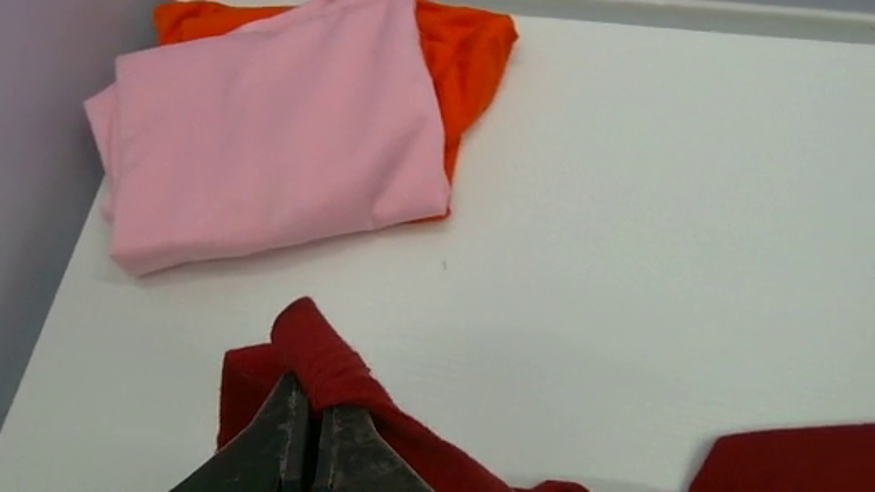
Which side border of the image, right or left, has more space between it and the light pink t-shirt near x=264, y=125?
Right
Which vertical edge of the frame is not the closest one to the light pink t-shirt near x=264, y=125, left or right?
Right
